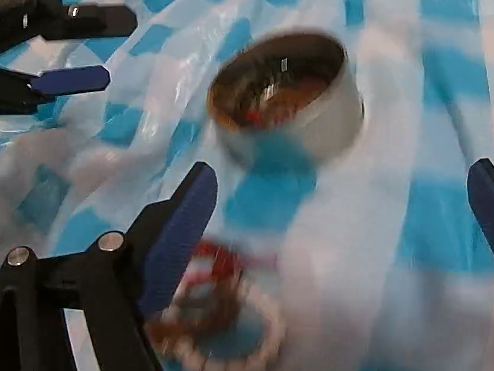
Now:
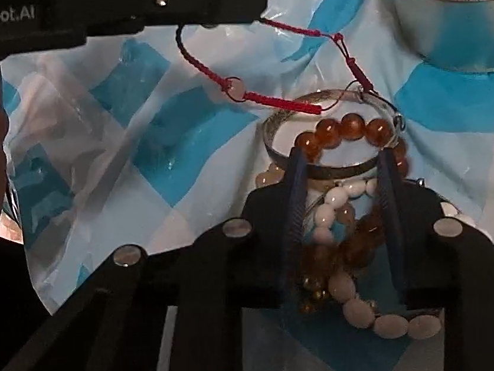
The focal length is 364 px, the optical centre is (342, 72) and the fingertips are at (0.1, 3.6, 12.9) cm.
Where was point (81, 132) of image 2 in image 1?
[15, 239]
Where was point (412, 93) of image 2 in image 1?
[235, 204]
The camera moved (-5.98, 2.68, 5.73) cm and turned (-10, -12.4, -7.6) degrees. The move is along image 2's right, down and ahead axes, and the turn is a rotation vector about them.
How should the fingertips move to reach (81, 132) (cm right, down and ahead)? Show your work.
In image 1: (15, 239)
Lens distortion: too large to triangulate
Estimated depth ~ 18.8 cm
Right of the camera ~ -16.9 cm
Down from the camera ~ 3.9 cm
From the fingertips = (right, down, depth) - fingertips = (-16.9, 3.9, 18.8) - (0.1, 3.6, 12.9) = (-17.0, 0.3, 5.9) cm
Would the fingertips close on that exact spot? no
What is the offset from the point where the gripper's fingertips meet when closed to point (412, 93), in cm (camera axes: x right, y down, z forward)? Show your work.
In image 1: (235, 204)
Lens distortion: too large to triangulate
Estimated depth ~ 17.6 cm
Right of the camera = (x - centre x) * depth / focal length = (412 - 342) * 17.6 / 364 = 3.4 cm
Down from the camera = (y - centre y) * depth / focal length = (93 - 72) * 17.6 / 364 = 1.0 cm
From the fingertips = (right, down, depth) - fingertips = (3.4, 1.0, 17.6) - (0.1, 3.6, 12.9) = (3.3, -2.6, 4.7) cm
Would the fingertips close on that exact spot? no
